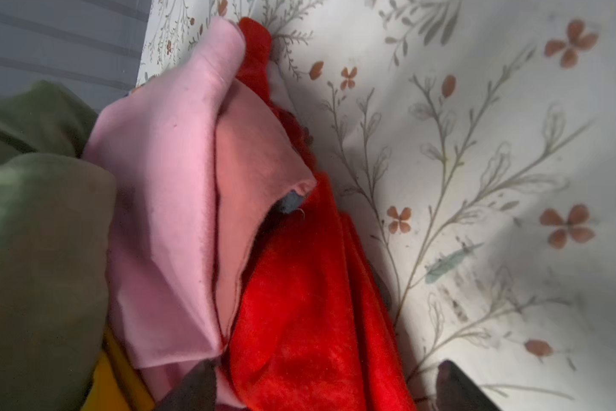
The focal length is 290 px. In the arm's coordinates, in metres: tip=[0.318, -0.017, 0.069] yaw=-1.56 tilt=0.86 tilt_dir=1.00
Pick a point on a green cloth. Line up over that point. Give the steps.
Green cloth: pixel (20, 201)
Spot straight below the gripper: (411, 319)
Offset right in the image ≈ -0.075 m
Offset up in the image ≈ 0.054 m
Image right, in the arm's axes = (cos(yaw), sin(yaw)) = (cos(-1.56), sin(-1.56)) = (0.011, -1.000)
Image up, in the arm's axes = (-sin(yaw), cos(yaw)) = (1.000, 0.011)
Move = offset right × image right + offset up × image up = -0.075 × (0.011, -1.000) + 0.054 × (1.000, 0.011) = (0.053, 0.076) m
Goal = tip + move = (0.318, -0.017) + (0.053, 0.076) = (0.371, 0.059) m
Distance to move = √(0.053² + 0.076²) = 0.093 m
Lined up already (within 0.02 m)? 0.093 ≥ 0.02, so no
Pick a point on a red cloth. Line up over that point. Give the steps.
Red cloth: pixel (317, 375)
Spot straight below the gripper: (411, 319)
Offset right in the image ≈ -0.020 m
Offset up in the image ≈ -0.015 m
Image right, in the arm's axes = (cos(yaw), sin(yaw)) = (cos(-1.56), sin(-1.56)) = (0.011, -1.000)
Image up, in the arm's axes = (-sin(yaw), cos(yaw)) = (1.000, 0.011)
Move = offset right × image right + offset up × image up = -0.020 × (0.011, -1.000) + (-0.015) × (1.000, 0.011) = (-0.015, 0.020) m
Goal = tip + move = (0.318, -0.017) + (-0.015, 0.020) = (0.303, 0.003) m
Distance to move = √((-0.015)² + 0.020²) = 0.025 m
Lined up already (within 0.02 m)? 0.025 ≥ 0.02, so no
